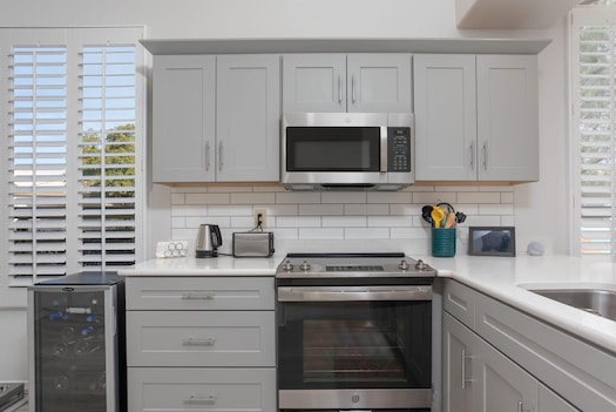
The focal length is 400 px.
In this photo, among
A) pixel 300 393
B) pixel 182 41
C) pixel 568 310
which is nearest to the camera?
pixel 568 310

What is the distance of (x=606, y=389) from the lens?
0.83 m

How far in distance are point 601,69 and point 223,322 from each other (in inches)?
106

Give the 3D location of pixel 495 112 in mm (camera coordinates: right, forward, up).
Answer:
(1062, 2263, 529)

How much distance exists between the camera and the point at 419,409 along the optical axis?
1.87 metres

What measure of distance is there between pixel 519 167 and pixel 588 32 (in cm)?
106

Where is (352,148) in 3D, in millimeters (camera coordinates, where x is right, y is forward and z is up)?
(245, 2204, 312)

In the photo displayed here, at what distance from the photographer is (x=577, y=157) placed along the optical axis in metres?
2.49

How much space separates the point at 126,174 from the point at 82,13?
1.07m

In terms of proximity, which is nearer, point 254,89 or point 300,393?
point 300,393

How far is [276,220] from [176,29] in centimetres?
137

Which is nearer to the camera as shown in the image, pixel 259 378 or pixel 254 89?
pixel 259 378

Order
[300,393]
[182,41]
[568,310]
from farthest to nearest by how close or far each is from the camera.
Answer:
[182,41] > [300,393] > [568,310]

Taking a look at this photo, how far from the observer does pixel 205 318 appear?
198 cm

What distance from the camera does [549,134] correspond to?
2.54 m

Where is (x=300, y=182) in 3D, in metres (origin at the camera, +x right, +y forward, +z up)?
(-0.04, 2.20, 0.13)

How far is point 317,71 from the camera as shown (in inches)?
90.0

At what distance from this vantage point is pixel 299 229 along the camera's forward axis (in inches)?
101

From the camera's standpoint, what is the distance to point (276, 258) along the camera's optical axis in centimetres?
242

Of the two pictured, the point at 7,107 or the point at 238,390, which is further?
the point at 7,107

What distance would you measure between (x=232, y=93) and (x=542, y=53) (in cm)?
196

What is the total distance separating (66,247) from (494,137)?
104 inches

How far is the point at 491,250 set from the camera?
240 centimetres
